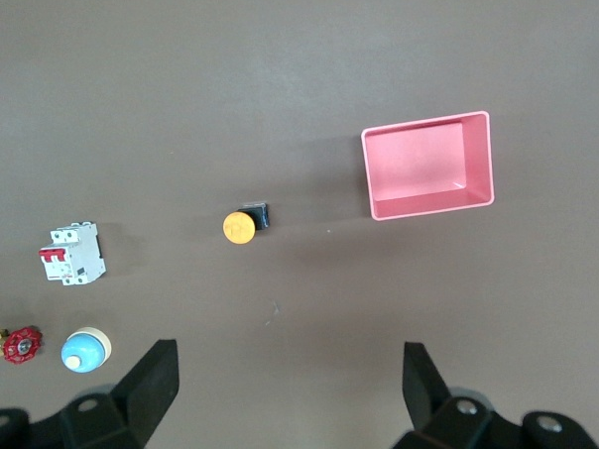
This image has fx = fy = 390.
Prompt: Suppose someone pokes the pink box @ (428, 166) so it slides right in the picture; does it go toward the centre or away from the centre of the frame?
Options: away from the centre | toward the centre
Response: away from the centre

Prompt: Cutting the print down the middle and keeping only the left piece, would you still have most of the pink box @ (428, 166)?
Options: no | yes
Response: no

